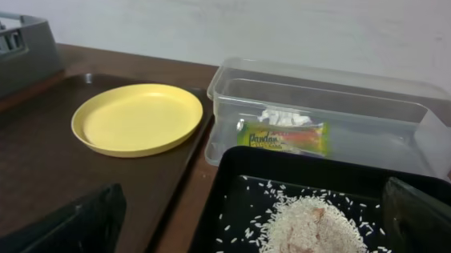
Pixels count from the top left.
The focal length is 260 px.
Q: Sideways, where's the plate seen at (140, 118) compared to the fingertips?
A. 16.9 cm to the left
B. 16.9 cm to the right
A: A. 16.9 cm to the left
Q: For the black tray seen at (309, 174), what's the left/right correction for the gripper?
A. 7.2 cm to the right
B. 7.2 cm to the left
A: A. 7.2 cm to the right
Q: How far must you still advance to be level with the black tray seen at (309, 174)?
A. 1.9 cm
B. 4.0 cm
C. 8.4 cm
D. 17.5 cm
A: D. 17.5 cm
